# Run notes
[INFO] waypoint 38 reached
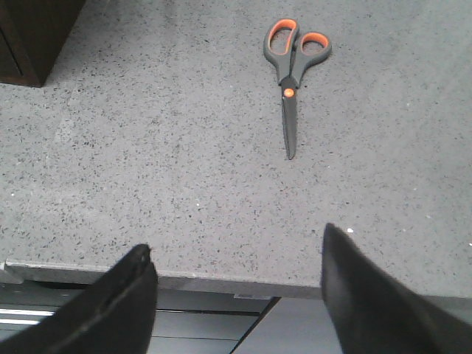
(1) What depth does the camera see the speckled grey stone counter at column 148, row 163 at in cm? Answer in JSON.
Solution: {"value_cm": 32.1}
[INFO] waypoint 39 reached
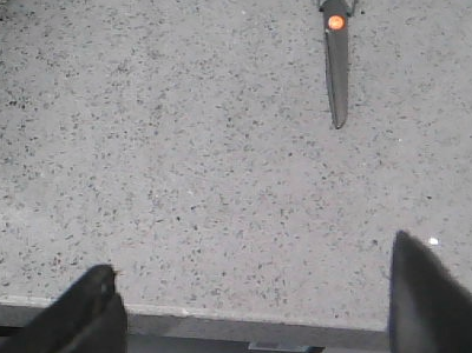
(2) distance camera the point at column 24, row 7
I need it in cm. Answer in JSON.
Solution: {"value_cm": 36.1}
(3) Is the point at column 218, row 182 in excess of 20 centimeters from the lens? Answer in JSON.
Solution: {"value": true}
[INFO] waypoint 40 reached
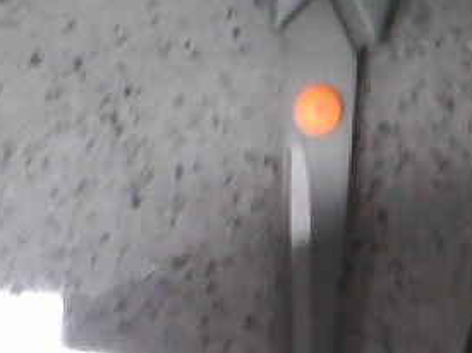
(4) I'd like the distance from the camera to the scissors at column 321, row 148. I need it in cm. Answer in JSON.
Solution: {"value_cm": 17.6}
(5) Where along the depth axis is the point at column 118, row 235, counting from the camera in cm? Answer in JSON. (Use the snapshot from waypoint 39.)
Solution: {"value_cm": 29.4}
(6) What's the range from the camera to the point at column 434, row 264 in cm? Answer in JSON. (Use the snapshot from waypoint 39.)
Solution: {"value_cm": 10.8}
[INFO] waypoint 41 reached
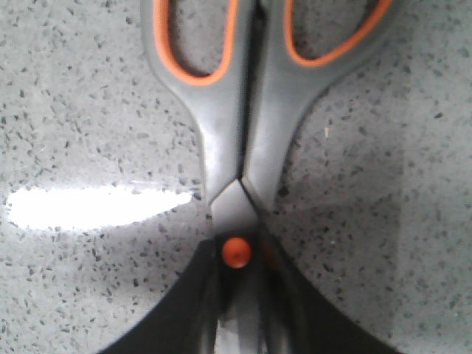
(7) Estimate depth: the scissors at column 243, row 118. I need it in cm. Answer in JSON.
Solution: {"value_cm": 11.3}
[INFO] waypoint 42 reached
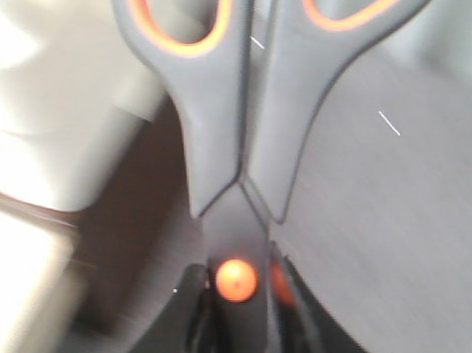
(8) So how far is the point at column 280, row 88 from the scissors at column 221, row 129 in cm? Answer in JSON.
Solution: {"value_cm": 1.5}
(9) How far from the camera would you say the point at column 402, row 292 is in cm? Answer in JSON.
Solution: {"value_cm": 47.8}
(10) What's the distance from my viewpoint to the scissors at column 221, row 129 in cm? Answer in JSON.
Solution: {"value_cm": 10.4}
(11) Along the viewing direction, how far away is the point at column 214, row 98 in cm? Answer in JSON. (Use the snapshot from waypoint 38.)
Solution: {"value_cm": 37.3}
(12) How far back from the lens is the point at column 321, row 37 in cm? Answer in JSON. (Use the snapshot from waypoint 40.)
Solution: {"value_cm": 17.6}
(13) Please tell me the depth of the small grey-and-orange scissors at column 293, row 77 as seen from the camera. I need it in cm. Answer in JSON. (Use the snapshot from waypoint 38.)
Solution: {"value_cm": 39.4}
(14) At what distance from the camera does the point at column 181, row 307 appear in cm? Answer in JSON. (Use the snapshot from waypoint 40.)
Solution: {"value_cm": 18.2}
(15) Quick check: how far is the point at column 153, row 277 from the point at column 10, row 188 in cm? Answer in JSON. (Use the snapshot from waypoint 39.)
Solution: {"value_cm": 8.8}
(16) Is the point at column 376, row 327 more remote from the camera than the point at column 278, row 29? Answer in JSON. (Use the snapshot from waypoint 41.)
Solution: {"value": true}
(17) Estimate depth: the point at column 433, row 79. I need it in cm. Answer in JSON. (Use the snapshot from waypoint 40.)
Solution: {"value_cm": 18.0}
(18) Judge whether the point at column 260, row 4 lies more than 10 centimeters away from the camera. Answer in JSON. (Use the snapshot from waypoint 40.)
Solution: {"value": true}
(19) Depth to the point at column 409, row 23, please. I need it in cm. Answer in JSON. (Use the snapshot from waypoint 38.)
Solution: {"value_cm": 48.9}
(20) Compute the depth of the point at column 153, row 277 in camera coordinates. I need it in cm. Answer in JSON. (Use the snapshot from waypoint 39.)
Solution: {"value_cm": 28.5}
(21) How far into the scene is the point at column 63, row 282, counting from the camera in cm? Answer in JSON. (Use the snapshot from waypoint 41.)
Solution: {"value_cm": 12.8}
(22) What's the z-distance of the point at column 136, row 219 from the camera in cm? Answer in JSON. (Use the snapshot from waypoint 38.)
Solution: {"value_cm": 29.2}
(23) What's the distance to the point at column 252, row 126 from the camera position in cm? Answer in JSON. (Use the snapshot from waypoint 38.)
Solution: {"value_cm": 35.9}
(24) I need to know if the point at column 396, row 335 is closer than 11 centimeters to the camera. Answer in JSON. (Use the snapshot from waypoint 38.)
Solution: {"value": true}
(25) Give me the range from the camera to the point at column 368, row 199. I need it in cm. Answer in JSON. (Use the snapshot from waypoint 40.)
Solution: {"value_cm": 18.0}
